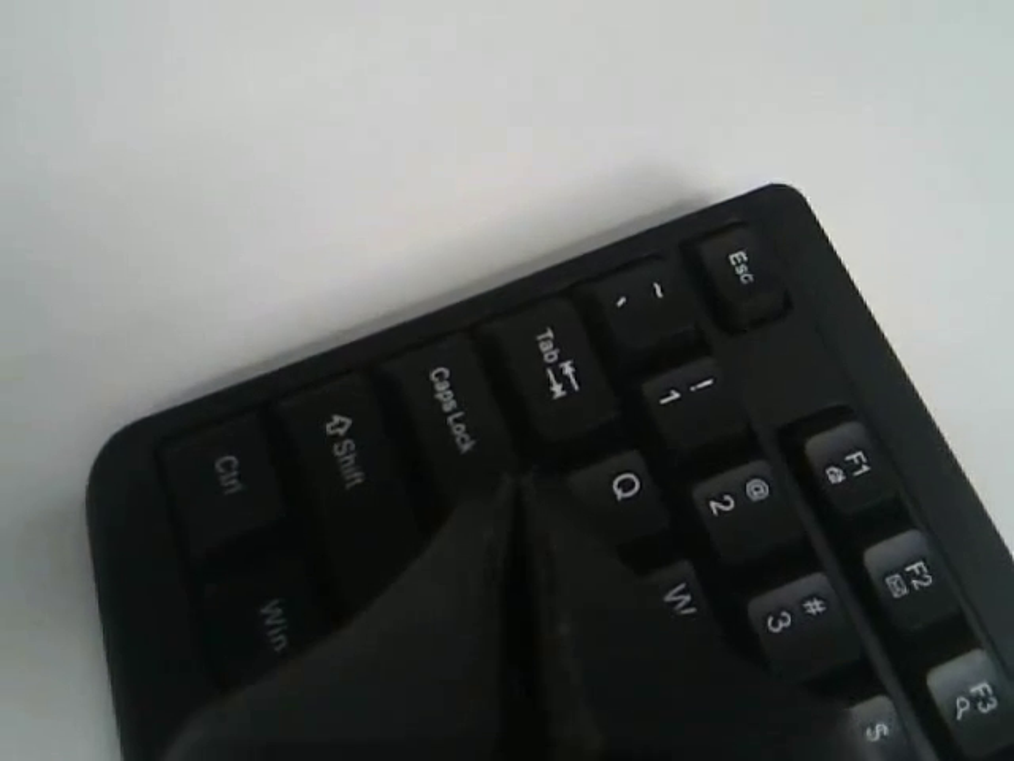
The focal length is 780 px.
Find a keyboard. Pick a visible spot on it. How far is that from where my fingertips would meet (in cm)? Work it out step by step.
Where the fingertips would meet: pixel (515, 569), depth: about 12.0 cm
Keyboard: pixel (699, 373), depth: about 13.2 cm
Forward = object depth - fingertip depth = 13.2 - 12.0 = 1.2 cm
Right of the fingertips: about 3.1 cm
Down from the fingertips: about -3.0 cm
Total distance = sqrt(forward^2 + right^2 + down^2) = sqrt(1.2^2 + 3.1^2 + (-3.0)^2) = 4.5 cm
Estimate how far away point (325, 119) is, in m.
0.163
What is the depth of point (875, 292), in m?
0.154
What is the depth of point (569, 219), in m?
0.157
